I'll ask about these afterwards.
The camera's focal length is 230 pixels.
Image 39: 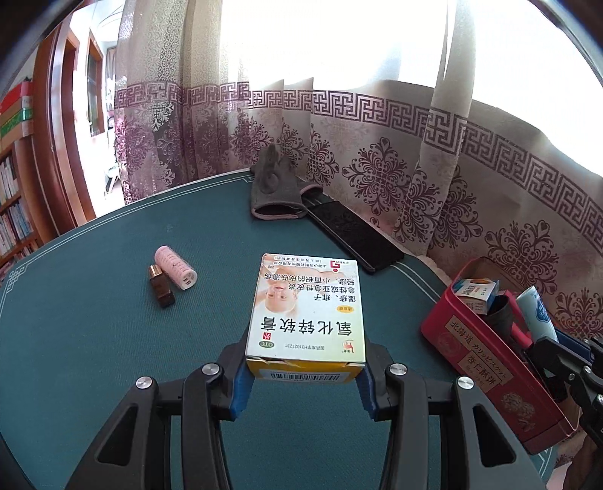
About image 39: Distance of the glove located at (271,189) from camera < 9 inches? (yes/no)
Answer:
No.
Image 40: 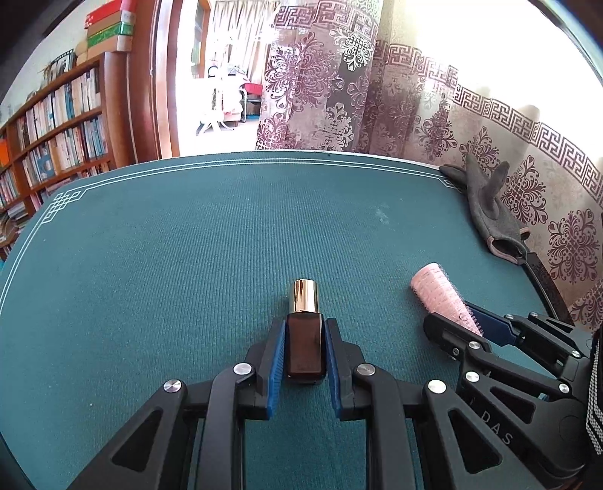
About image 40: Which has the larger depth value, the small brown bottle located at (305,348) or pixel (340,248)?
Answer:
pixel (340,248)
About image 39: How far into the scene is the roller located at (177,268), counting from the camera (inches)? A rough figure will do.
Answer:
9
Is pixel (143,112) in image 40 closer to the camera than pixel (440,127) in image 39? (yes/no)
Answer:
No.
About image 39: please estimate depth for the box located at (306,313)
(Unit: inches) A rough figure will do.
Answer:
3
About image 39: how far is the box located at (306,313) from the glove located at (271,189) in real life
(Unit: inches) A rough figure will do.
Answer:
13
